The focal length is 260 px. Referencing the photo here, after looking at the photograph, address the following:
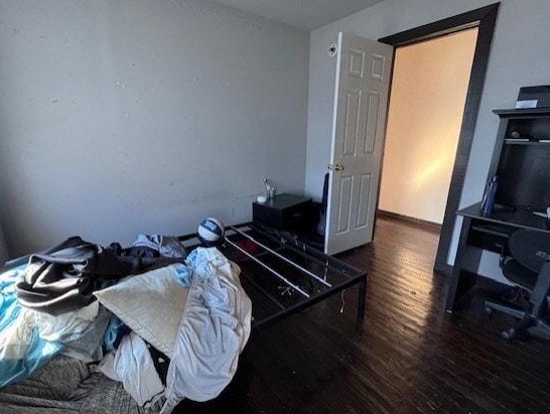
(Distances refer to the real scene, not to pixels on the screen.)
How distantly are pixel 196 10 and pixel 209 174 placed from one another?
154 cm

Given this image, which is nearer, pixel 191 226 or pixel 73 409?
pixel 73 409

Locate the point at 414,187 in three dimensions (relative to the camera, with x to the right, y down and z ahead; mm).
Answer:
(2049, -293, 3999)

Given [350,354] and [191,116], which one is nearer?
[350,354]

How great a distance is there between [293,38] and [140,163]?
7.56 ft

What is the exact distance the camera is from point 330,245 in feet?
9.24

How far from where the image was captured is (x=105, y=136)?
2.13 metres

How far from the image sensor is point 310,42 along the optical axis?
10.7 feet

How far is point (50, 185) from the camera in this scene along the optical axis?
198 centimetres

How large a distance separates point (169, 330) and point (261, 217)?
1977 mm

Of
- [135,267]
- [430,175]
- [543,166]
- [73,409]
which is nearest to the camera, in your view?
[73,409]

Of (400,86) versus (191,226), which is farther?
(400,86)

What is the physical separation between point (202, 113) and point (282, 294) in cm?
189

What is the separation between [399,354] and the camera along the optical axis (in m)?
1.70

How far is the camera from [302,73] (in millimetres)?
3297

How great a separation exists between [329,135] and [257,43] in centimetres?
133

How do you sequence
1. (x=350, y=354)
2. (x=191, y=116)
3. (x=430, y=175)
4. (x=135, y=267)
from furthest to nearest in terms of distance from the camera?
1. (x=430, y=175)
2. (x=191, y=116)
3. (x=350, y=354)
4. (x=135, y=267)

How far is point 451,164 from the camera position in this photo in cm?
358

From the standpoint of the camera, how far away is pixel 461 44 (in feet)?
10.6

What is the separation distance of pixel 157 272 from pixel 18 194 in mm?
1516

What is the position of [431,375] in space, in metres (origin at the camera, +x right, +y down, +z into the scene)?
(0.87, 0.94, 1.56)

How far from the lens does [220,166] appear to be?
2859 millimetres

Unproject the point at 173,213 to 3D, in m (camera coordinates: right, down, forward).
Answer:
(-1.04, 0.06, 2.65)
